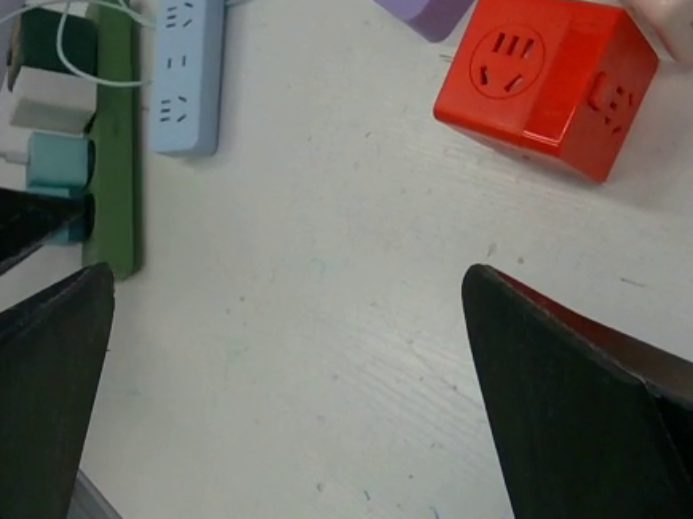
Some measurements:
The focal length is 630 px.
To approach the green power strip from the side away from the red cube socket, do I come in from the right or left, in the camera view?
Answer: left
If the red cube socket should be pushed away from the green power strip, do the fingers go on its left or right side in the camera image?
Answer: left
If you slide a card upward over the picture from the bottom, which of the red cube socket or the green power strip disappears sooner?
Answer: the green power strip
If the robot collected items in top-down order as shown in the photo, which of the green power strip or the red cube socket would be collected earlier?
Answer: the red cube socket
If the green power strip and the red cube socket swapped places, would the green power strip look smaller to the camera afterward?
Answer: no
